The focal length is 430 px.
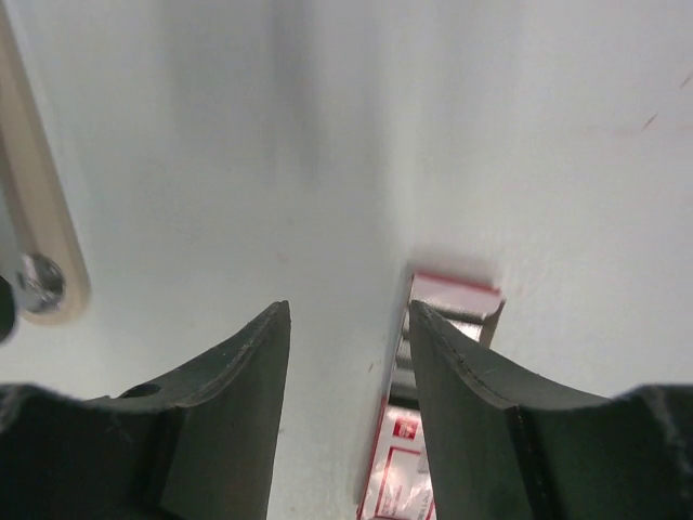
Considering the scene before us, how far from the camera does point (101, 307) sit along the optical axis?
19.9cm

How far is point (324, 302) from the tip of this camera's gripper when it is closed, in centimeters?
4.2

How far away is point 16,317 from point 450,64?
19.7 centimetres

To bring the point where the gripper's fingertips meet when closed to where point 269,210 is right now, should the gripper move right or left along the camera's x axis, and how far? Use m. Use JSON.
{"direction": "left", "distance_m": 0.034}

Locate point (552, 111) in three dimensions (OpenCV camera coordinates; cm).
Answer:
(8.0, -6.1, 16.7)

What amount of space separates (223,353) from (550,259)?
0.470 ft

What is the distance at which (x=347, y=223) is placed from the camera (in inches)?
7.17

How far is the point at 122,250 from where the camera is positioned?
0.192 meters

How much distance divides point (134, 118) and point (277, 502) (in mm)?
192

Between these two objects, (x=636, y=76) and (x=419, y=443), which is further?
(x=419, y=443)

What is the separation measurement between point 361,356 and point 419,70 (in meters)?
0.125

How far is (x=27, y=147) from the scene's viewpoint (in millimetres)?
181

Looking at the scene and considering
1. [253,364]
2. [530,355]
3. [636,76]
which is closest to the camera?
[253,364]

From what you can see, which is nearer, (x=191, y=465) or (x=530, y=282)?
(x=191, y=465)

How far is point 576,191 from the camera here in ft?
0.569

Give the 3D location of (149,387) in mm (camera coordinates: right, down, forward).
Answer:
(-36, 23, 76)

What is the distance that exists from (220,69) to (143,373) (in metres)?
0.145

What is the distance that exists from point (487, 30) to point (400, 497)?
21.4 cm

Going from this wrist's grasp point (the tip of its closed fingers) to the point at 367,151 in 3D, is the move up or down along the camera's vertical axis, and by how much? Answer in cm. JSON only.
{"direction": "up", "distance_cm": 6.3}

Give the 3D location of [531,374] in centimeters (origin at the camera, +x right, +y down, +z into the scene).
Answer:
(3.6, 2.2, 8.5)

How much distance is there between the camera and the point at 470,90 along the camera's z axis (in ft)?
0.550

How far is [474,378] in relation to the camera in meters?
0.081

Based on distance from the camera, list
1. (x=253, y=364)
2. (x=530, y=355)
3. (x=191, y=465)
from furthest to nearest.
(x=530, y=355), (x=253, y=364), (x=191, y=465)

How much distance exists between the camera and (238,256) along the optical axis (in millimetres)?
188

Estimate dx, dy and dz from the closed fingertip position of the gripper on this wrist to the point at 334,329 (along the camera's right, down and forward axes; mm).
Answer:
(-7, 14, 43)

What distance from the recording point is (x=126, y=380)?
0.206 m
